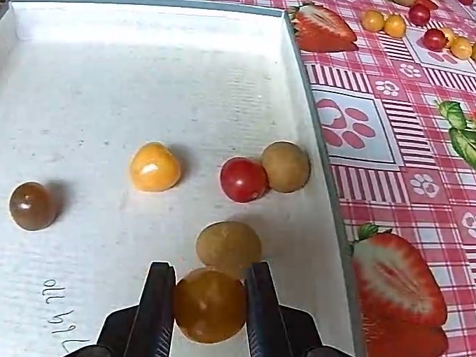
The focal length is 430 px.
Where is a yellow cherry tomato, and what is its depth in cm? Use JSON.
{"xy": [153, 170], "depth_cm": 20.3}
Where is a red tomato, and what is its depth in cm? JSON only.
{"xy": [242, 176], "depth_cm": 20.6}
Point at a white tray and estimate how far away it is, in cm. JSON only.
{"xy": [64, 88], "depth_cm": 26.5}
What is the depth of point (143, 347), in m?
0.081
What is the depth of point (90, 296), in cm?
17.5
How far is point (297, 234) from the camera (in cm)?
20.7
